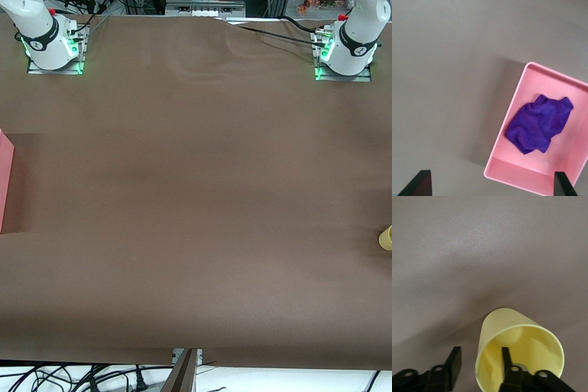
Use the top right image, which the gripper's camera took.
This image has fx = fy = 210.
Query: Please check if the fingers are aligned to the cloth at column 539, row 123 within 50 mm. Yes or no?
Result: no
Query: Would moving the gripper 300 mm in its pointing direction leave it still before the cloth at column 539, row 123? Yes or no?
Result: yes
